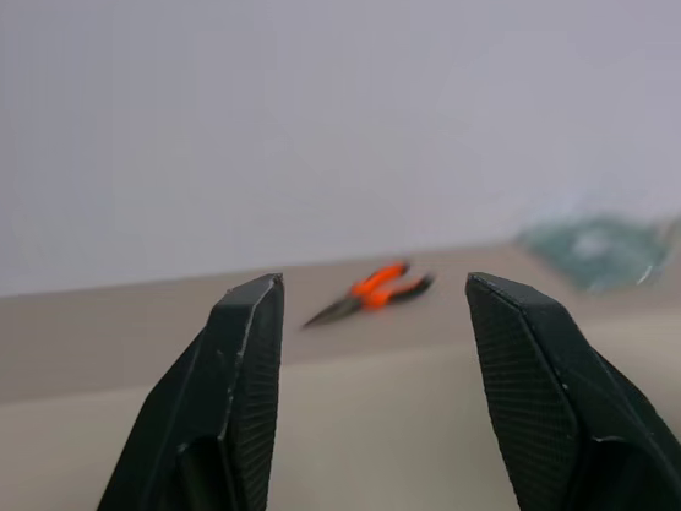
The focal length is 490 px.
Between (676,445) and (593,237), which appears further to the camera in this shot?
(593,237)

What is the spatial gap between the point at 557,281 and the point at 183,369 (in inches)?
21.72

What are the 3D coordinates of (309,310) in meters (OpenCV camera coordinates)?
(-0.033, 0.057, 0.505)

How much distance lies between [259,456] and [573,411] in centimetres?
4.5

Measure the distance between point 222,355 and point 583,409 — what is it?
4.8cm

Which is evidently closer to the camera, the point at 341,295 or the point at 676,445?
the point at 676,445

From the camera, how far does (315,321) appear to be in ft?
1.589

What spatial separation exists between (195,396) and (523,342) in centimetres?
4.8

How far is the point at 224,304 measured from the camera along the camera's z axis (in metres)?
0.079

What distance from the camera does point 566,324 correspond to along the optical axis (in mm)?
73

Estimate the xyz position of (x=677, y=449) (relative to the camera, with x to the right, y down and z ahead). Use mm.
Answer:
(42, 24, 61)

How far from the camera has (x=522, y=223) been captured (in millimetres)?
646

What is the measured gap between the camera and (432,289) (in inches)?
21.37

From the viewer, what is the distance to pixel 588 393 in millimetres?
63

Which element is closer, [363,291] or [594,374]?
[594,374]

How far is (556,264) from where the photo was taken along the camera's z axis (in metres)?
0.571

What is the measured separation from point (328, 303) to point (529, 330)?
1.466 ft

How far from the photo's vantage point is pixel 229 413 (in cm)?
6.1

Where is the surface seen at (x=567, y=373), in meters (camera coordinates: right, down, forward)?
(0.031, 0.016, 0.065)

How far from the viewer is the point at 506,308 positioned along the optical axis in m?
0.082
